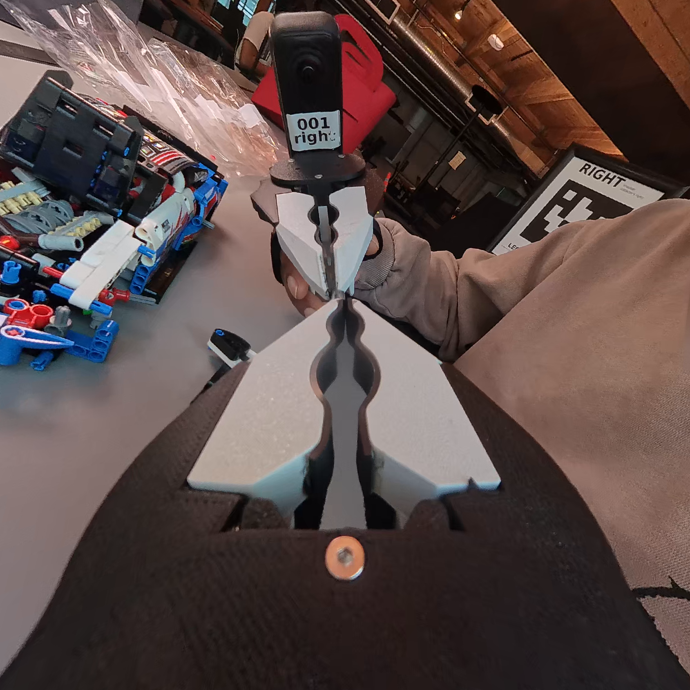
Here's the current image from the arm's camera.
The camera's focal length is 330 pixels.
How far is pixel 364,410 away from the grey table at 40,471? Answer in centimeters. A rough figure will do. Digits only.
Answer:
13
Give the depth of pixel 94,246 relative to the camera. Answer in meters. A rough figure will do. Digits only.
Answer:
0.17
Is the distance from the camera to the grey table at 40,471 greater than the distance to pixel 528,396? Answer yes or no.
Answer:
No
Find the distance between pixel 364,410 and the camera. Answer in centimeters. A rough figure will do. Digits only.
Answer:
8
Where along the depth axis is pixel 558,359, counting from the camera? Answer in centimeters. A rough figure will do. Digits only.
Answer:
30
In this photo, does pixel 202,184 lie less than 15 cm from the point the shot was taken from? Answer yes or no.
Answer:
No
